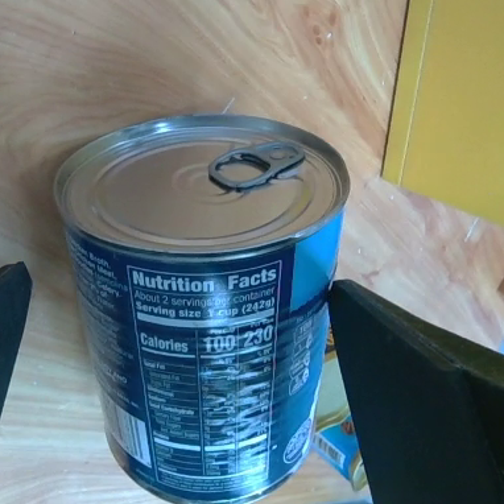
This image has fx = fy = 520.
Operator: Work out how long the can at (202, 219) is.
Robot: 0.130 m.
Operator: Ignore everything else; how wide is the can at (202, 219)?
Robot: 0.068 m.
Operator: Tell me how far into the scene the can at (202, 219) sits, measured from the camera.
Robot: 0.128 m.
